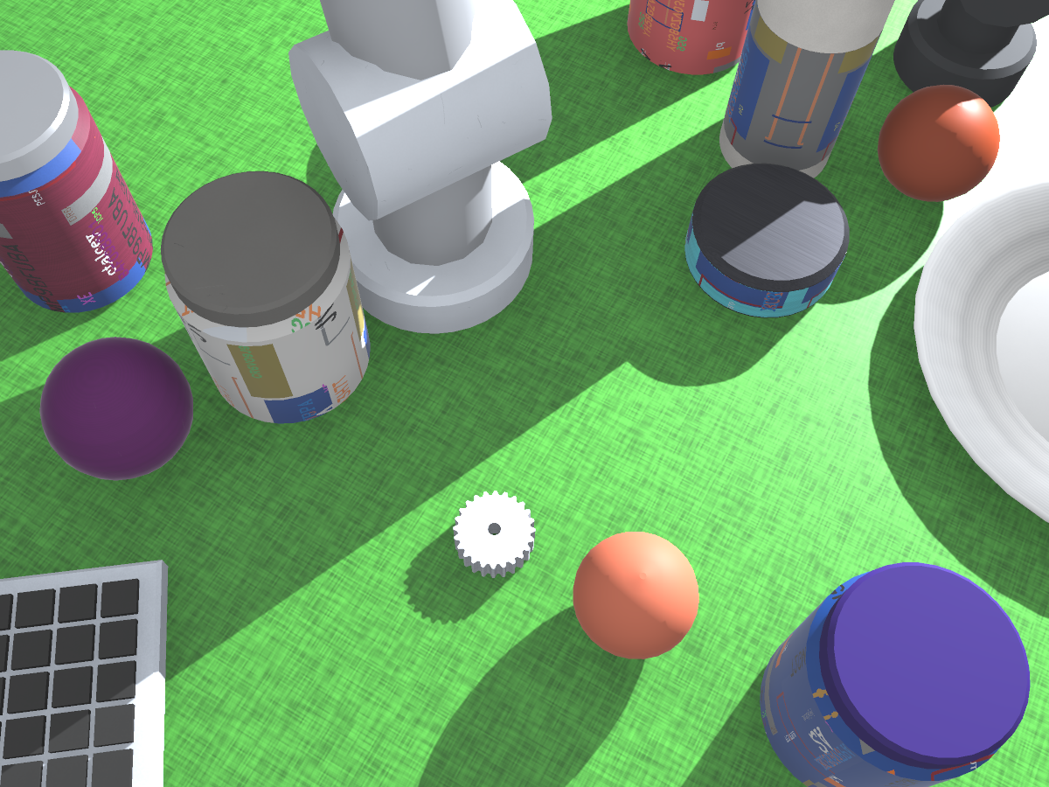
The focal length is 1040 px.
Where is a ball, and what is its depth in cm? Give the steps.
Location: (635, 595)
Edge pixels: (635, 532), (635, 658)
Apparent size = 658 − 532 = 126 px
Actual size ≈ 5.5 cm
Depth = focal length × actual size ÷ apparent size = 1040 × 5.5 ÷ 126 = 45.4 cm
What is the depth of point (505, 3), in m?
0.449
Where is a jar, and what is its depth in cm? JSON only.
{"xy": [896, 682], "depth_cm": 37.7}
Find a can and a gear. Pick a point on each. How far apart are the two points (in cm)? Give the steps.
Can: at (766, 240), depth ≈ 55.4 cm
Gear: at (499, 546), depth ≈ 49.4 cm
Gap in the image plane ≈ 20.9 cm
Depth gap = 55.4 − 49.4 = 6.0 cm
Straight-line distance = √(gap in the image plane² + depth gap²) = √(20.9² + 6.0²) = 21.7 cm
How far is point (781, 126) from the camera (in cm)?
57.0
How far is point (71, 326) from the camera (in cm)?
56.3
